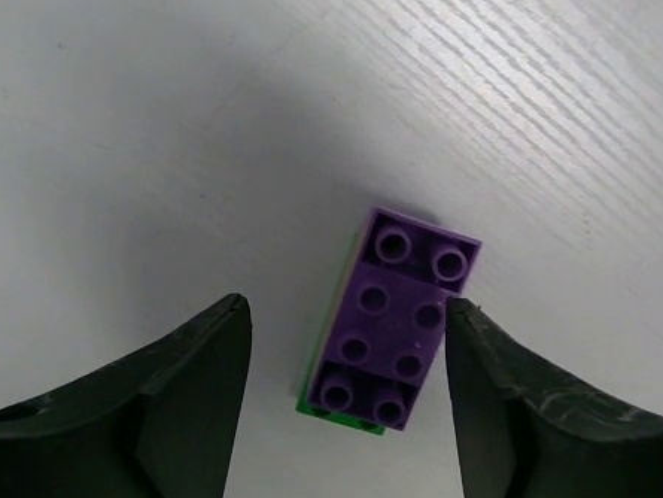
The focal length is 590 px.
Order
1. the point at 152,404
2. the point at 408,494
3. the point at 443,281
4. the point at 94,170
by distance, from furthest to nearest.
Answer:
the point at 408,494 > the point at 94,170 > the point at 443,281 > the point at 152,404

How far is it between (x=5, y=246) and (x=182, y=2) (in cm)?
9.7

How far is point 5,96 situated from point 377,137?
11.3 cm

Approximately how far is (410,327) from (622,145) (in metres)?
0.087

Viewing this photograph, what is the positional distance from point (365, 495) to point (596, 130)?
0.152 metres

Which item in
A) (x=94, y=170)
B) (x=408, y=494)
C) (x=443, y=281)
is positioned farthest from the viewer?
(x=408, y=494)

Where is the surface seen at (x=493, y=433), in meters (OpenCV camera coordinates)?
(0.026, 0.029, 0.090)

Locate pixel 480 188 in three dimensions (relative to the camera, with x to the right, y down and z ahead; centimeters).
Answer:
(4.7, -1.9, 18.2)

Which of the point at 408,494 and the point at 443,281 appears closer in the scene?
the point at 443,281

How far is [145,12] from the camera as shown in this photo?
17.1 centimetres

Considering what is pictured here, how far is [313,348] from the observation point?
0.659ft

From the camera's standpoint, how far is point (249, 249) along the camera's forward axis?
0.191 metres

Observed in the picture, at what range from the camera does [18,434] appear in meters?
0.062

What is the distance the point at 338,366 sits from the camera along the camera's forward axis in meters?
0.171

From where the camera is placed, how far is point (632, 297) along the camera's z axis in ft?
0.624

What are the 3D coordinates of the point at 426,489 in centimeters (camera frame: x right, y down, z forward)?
(3.6, 9.0, 21.6)

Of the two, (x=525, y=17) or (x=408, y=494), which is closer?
(x=525, y=17)

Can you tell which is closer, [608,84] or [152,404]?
[152,404]

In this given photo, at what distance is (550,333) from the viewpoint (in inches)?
7.69

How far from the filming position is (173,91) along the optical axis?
17.7 cm

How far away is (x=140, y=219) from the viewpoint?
0.623 feet

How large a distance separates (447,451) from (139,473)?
0.498ft

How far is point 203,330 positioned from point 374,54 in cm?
9.8
